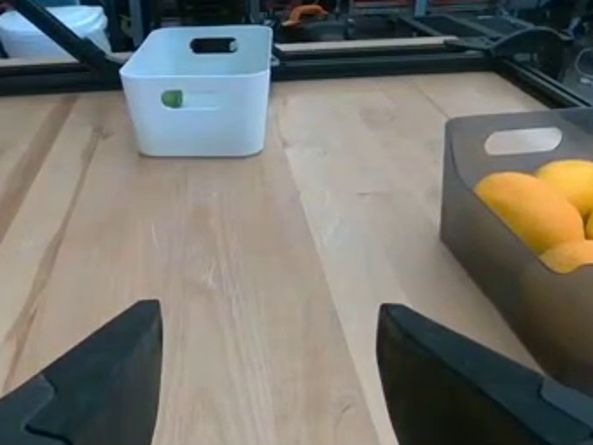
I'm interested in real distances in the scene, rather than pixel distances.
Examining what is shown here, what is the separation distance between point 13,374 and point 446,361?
28.5cm

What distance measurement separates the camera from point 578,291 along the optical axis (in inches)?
11.26

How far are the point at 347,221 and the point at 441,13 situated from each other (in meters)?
3.575

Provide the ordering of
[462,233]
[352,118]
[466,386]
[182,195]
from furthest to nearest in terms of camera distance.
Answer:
[352,118] → [182,195] → [462,233] → [466,386]

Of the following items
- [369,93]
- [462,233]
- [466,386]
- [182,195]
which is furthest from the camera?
[369,93]

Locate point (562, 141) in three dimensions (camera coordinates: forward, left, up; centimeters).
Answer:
(43.6, -18.9, 5.8)

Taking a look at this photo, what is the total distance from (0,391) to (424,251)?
0.290m

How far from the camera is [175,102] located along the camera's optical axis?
496mm

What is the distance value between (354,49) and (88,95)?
37.0cm

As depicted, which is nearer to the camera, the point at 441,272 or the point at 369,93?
the point at 441,272

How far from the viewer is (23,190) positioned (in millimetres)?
477

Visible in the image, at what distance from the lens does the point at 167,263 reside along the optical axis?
1.284ft

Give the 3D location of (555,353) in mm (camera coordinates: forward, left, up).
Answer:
(311, -132, -68)

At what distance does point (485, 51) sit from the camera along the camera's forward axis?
0.788 metres

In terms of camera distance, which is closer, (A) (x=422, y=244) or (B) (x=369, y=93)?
(A) (x=422, y=244)

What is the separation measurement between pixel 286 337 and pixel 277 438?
0.232ft

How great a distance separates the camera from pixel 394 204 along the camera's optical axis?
1.551 feet

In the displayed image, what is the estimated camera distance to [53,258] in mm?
392

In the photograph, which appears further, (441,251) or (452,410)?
(441,251)

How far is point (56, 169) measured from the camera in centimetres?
51.7

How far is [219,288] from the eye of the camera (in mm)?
371

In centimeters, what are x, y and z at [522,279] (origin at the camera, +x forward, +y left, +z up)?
(32.9, -12.2, -3.2)

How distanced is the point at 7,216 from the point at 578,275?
0.400 metres
